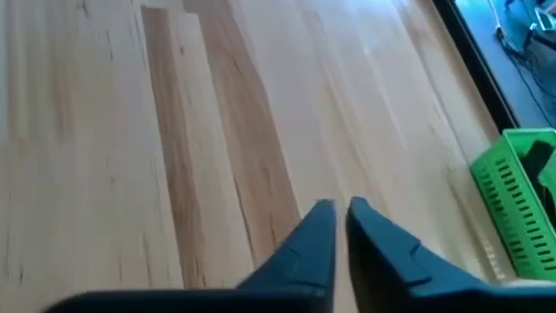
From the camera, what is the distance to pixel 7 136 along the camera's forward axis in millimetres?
207

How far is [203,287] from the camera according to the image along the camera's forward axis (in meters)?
0.214

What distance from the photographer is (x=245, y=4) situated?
33.2 centimetres

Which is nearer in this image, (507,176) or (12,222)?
(12,222)

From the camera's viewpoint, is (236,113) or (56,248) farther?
(236,113)

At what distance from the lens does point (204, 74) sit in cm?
28.0

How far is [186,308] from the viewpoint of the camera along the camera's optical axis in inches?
1.37

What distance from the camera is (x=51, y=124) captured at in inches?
8.62

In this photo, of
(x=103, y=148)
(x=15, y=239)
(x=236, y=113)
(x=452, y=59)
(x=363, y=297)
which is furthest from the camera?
(x=452, y=59)

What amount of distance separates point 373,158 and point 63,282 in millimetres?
240

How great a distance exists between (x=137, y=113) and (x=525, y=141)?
37.9 centimetres

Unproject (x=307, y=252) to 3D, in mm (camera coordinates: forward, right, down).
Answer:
(69, 6, 18)

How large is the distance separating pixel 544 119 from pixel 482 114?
2586mm

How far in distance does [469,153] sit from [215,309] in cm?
41.4

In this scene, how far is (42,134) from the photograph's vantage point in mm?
215

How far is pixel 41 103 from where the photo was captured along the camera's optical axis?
0.222 meters

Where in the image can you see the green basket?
[547, 213]

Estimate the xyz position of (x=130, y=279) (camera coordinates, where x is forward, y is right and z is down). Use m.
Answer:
(0.201, -0.079, 0.067)
